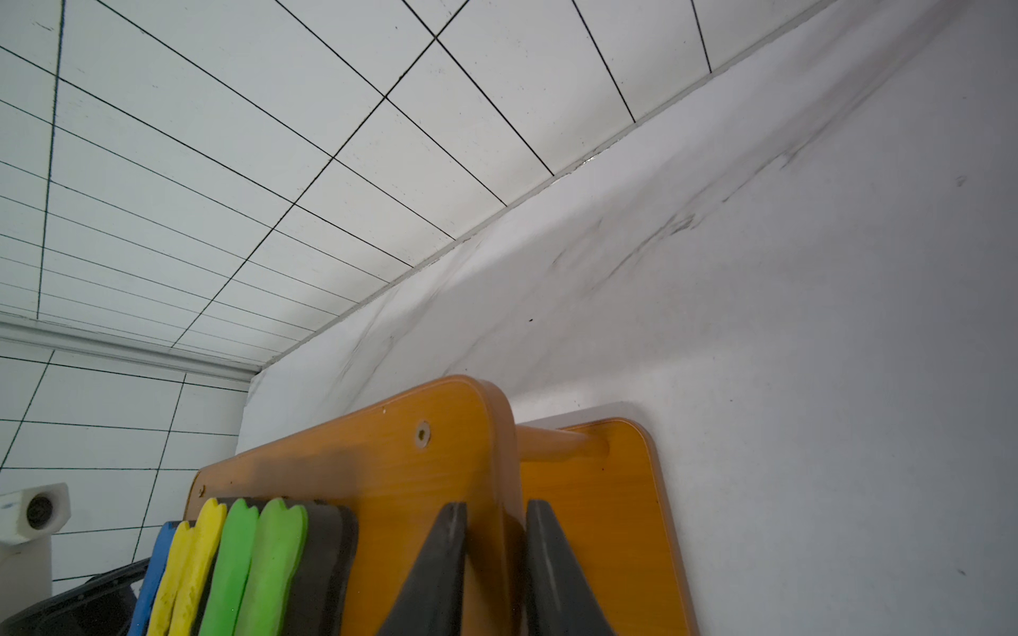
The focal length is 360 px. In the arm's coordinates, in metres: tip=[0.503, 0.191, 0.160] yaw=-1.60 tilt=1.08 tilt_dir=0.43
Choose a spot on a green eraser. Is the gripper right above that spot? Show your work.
Green eraser: at (242, 520)
Going straight down, the gripper lands at: (658, 513)
Error right in the picture ≈ -0.121 m
Error up in the picture ≈ -0.003 m
Picture right, in the arm's axes = (cos(yaw), sin(yaw)) = (cos(-1.60), sin(-1.60)) = (-0.029, -1.000)
Picture up, in the arm's axes = (-sin(yaw), cos(yaw)) = (1.000, -0.029)
Move = error right × picture right + error up × picture up = -0.121 × (-0.029, -1.000) + (-0.003) × (1.000, -0.029) = (0.001, 0.121) m
New position = tip + move = (0.503, 0.191) + (0.001, 0.121) = (0.504, 0.312) m
Length of the move = √(0.001² + 0.121²) = 0.121 m
Lined up (within 0.02 m)? 0.121 ≥ 0.02, so no
